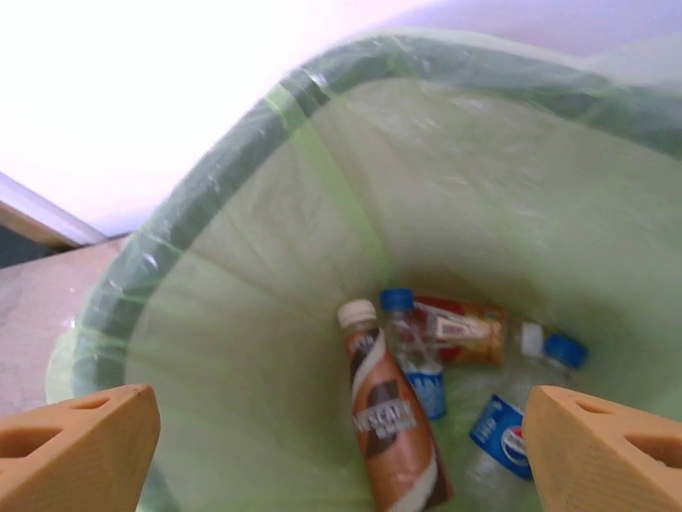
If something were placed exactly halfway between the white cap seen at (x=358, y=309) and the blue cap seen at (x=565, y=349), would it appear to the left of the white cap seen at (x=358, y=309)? no
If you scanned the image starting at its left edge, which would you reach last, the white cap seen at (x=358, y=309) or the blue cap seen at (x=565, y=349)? the blue cap
